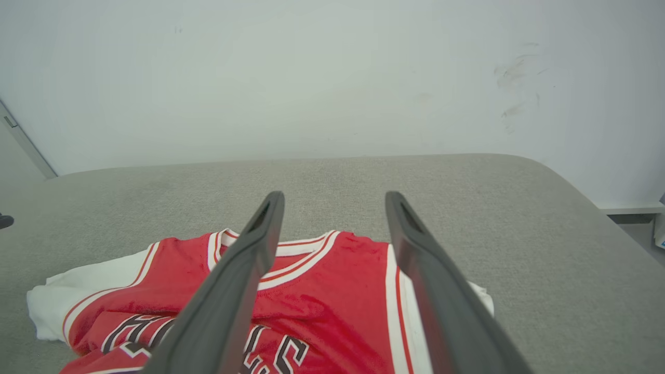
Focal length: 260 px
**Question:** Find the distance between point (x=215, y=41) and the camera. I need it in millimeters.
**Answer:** 563 millimeters, roughly.

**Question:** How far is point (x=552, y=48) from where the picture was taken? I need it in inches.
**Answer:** Point (x=552, y=48) sits about 20.1 inches away.

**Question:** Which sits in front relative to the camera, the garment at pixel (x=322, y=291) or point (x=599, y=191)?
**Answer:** The garment at pixel (x=322, y=291).

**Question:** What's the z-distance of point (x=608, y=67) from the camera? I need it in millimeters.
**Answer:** The depth is 518 millimeters.

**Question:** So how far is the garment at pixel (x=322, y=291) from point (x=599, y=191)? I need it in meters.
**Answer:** ~0.899 meters

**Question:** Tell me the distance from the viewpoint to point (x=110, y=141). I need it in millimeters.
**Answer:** 729 millimeters, roughly.

